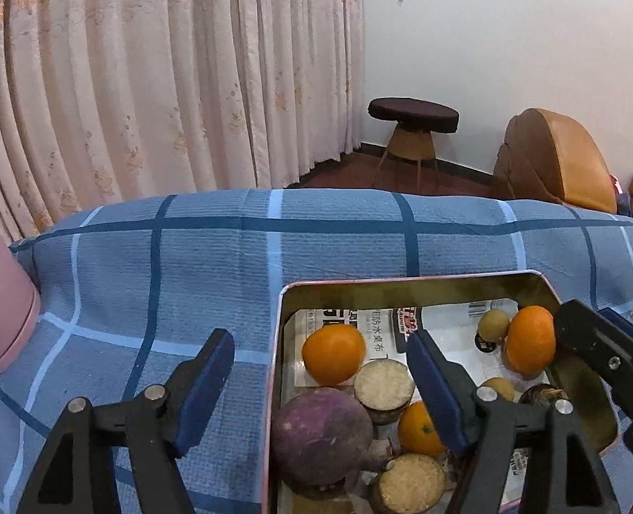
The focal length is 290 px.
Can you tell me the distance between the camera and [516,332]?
0.156 m

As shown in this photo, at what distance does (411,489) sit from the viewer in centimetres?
9.7

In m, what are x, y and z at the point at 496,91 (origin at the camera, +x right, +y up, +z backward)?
(1.351, 1.250, -1.632)

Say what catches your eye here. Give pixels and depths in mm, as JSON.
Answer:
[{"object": "blue checked cloth", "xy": [172, 286], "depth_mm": 217}, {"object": "tin", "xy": [410, 284], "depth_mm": 186}]

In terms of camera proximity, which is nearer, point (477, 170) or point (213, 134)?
point (213, 134)

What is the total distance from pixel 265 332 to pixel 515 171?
5.593 ft

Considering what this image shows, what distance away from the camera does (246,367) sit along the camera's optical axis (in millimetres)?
186

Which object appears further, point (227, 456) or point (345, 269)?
point (345, 269)

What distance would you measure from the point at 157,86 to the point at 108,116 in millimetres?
211

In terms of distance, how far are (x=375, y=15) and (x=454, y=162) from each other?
1.388 metres

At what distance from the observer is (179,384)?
0.076 meters

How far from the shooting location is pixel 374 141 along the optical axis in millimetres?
2372

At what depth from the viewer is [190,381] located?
0.256 feet

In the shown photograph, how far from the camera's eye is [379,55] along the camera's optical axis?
6.215 feet

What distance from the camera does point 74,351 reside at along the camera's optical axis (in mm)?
182

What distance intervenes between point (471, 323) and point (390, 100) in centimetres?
205.6

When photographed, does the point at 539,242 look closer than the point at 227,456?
No

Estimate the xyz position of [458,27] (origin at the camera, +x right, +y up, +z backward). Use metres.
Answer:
(1.040, 1.691, -1.462)
